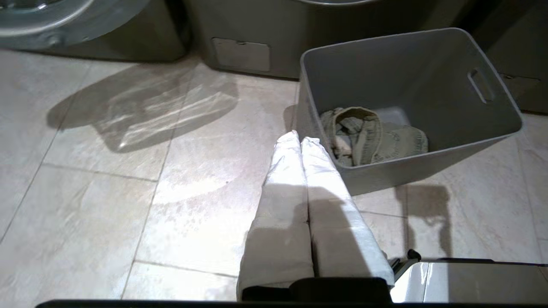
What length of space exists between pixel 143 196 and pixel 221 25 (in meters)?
0.490

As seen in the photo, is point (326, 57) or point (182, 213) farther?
point (182, 213)

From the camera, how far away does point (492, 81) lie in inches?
21.43

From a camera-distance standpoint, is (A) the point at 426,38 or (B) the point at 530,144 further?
(B) the point at 530,144

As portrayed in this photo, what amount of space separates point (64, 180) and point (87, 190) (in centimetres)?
7.5

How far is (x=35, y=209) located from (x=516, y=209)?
128.8 cm

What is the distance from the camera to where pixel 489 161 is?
807 mm

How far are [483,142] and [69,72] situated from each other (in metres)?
1.112

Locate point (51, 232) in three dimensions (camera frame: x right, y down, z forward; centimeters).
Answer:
(-55.5, 18.6, 68.9)

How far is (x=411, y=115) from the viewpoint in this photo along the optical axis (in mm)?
801

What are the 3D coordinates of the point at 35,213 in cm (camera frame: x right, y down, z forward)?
(-60.7, 14.3, 70.5)

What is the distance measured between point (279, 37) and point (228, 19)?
0.442 ft

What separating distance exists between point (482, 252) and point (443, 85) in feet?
1.454

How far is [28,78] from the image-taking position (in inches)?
33.70

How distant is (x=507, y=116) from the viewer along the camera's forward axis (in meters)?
0.523

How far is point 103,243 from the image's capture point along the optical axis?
2.245 feet

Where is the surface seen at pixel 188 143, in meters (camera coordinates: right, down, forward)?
(-0.241, -0.041, 0.792)

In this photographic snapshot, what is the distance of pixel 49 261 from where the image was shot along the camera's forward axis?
0.665 metres

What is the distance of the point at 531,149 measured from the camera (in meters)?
0.827

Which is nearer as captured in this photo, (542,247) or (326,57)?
(326,57)

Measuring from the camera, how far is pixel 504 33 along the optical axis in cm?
62.6
